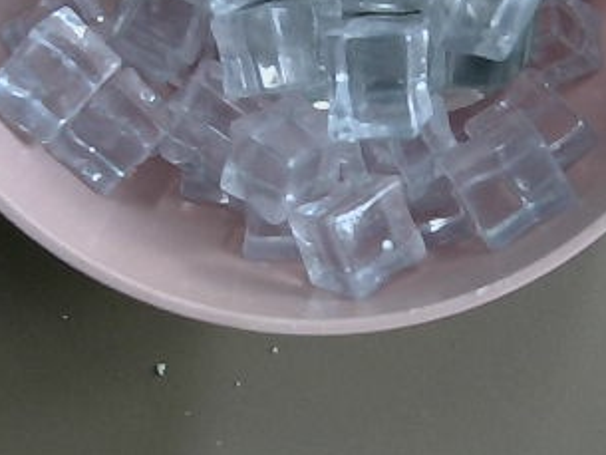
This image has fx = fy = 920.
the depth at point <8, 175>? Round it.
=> 21 cm.
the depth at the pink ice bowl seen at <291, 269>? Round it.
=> 24 cm.
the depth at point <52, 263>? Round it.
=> 30 cm.
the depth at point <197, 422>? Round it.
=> 30 cm.
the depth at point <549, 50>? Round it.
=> 25 cm.
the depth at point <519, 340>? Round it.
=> 30 cm.
